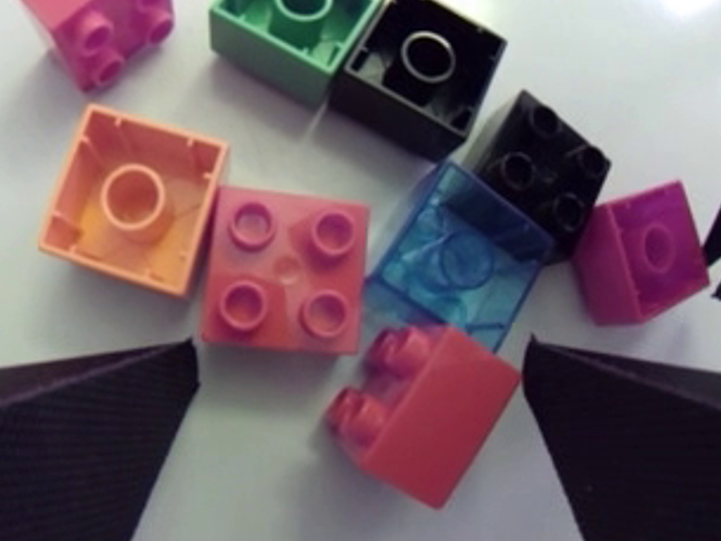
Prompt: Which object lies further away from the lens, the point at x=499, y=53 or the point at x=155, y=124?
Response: The point at x=499, y=53 is the more distant one.

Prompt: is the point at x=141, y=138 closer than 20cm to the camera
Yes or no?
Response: Yes

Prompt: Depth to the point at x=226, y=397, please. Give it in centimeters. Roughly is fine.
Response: About 12cm.

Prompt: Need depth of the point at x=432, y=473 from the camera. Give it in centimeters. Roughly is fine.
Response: It's 10cm away.

